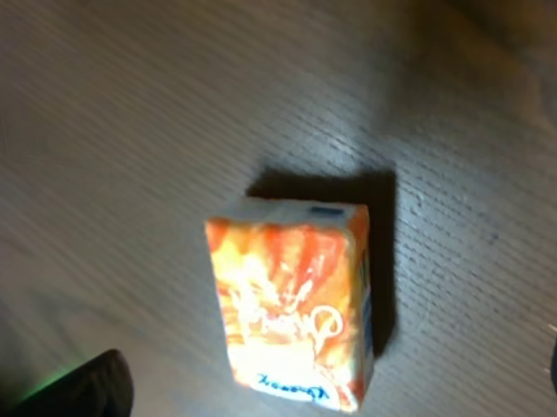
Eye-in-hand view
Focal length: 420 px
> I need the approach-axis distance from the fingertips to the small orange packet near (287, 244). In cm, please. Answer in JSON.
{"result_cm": 4.2}
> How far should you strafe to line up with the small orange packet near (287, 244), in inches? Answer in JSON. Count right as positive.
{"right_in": -0.5}
